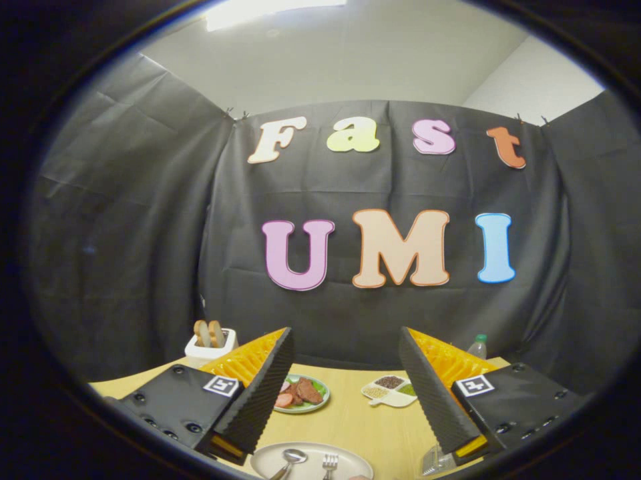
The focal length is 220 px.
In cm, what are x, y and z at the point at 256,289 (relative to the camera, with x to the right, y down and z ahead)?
(-27.3, 23.1, 87.5)

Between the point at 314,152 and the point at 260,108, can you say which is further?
the point at 260,108

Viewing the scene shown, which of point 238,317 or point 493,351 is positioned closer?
point 493,351

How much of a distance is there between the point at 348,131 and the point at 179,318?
4.231 feet

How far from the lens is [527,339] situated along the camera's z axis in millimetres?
494

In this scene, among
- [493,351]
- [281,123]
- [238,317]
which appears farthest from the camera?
[281,123]

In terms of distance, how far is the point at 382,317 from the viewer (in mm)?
742

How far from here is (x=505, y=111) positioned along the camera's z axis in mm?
897

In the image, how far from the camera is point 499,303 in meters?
0.597

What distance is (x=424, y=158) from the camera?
814mm

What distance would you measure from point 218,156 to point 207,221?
46.9cm

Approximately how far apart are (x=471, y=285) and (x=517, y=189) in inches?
21.78

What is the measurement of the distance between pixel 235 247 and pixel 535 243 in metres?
1.298

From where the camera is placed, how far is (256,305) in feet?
2.840

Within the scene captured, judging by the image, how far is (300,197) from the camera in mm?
916

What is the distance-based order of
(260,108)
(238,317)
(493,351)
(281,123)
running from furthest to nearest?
1. (260,108)
2. (281,123)
3. (238,317)
4. (493,351)

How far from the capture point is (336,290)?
0.801m

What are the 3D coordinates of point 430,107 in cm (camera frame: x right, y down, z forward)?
(54.4, -83.4, 85.5)

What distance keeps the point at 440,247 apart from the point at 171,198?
1187 mm

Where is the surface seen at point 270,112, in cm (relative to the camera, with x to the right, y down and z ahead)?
(-35.2, -91.5, 112.9)

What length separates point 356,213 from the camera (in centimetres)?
84.1

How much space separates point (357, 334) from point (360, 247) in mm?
388

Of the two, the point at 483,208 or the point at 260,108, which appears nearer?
the point at 483,208
